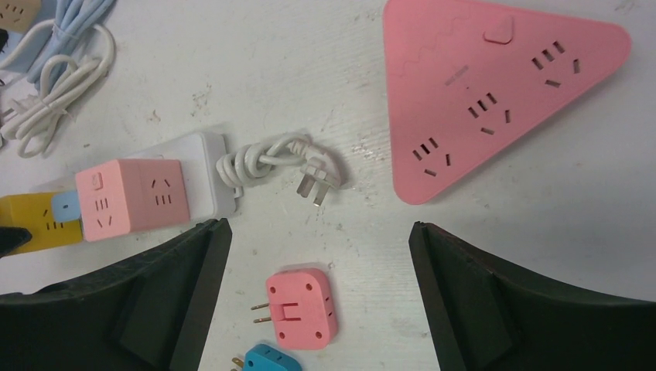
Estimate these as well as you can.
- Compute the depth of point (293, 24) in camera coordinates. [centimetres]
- Approximately 28.8 centimetres.
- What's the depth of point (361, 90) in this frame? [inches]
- About 10.5 inches.
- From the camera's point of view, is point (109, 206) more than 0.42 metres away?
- No.
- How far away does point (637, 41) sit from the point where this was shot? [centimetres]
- Roughly 19.7 centimetres from the viewpoint.
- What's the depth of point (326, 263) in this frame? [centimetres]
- I'd estimate 28.5 centimetres.
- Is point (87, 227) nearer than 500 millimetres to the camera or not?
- Yes.
